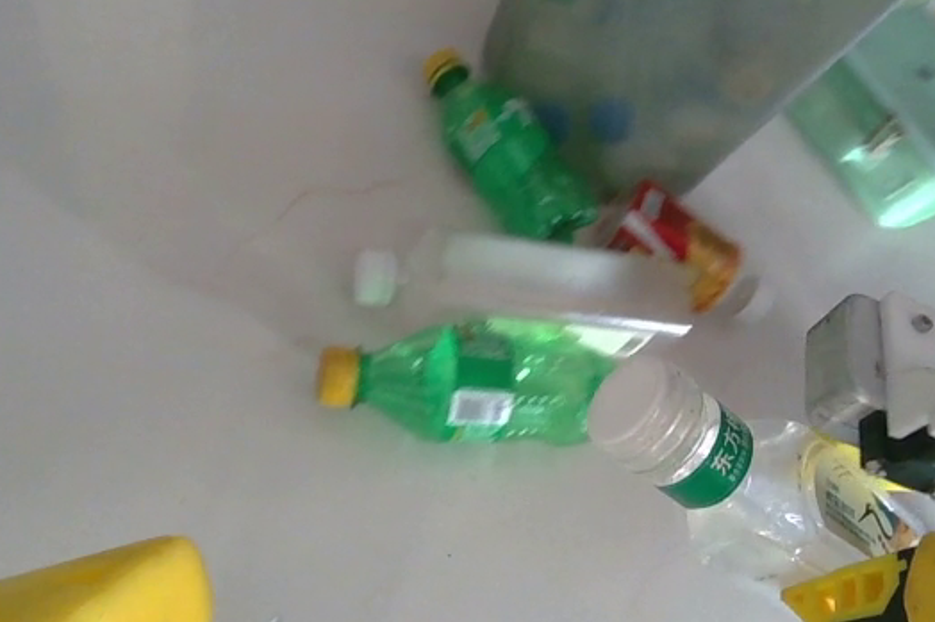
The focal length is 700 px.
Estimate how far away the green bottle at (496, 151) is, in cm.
45.6
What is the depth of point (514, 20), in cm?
48.2
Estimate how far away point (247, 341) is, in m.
0.374
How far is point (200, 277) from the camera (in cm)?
38.0
